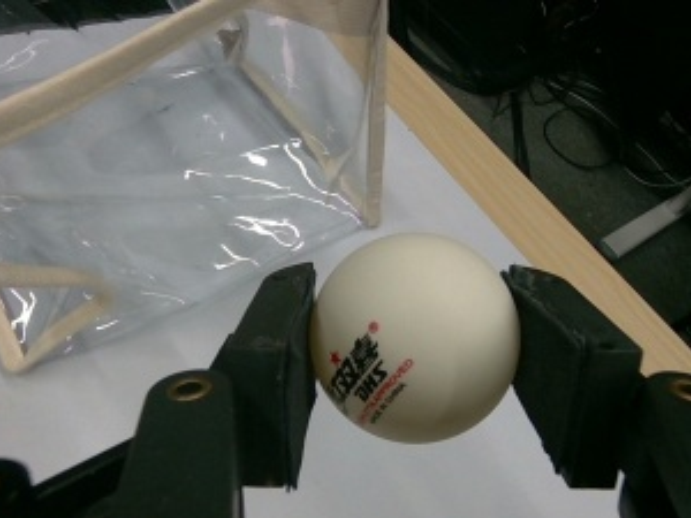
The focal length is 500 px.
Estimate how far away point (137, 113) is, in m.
0.377
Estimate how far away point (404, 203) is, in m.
0.401
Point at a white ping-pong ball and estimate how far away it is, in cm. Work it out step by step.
Location: (413, 323)
Edge pixels: (312, 337), (519, 337)
Apparent size = 519 − 312 = 207 px
Actual size ≈ 3.4 cm
Depth = focal length × actual size / apparent size = 500 × 3.4 / 207 = 8.2 cm
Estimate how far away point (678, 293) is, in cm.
136.1
